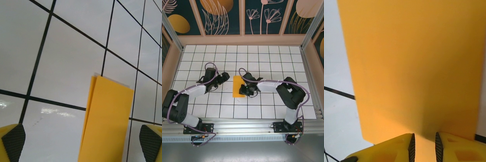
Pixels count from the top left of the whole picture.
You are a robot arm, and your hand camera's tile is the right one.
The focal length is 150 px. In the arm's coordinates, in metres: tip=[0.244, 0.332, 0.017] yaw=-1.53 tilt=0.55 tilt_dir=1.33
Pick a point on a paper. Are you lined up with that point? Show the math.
Paper: pixel (415, 59)
Spot straight below the gripper: (429, 136)
Gap right in the picture ~ -0.007 m
Gap up in the picture ~ 0.048 m
Picture right, in the arm's axes = (cos(yaw), sin(yaw)) = (cos(-1.53), sin(-1.53)) = (0.041, -0.999)
Picture up, in the arm's axes = (-sin(yaw), cos(yaw)) = (0.999, 0.041)
Move = gap right * picture right + gap up * picture up = -0.007 * (0.041, -0.999) + 0.048 * (0.999, 0.041) = (0.048, 0.009) m
Target = tip + move = (0.244, 0.332) + (0.048, 0.009) = (0.292, 0.341) m
Length of the move = sqrt(0.048**2 + 0.009**2) = 0.049 m
Lined up (within 0.02 m)? 0.049 >= 0.02, so no
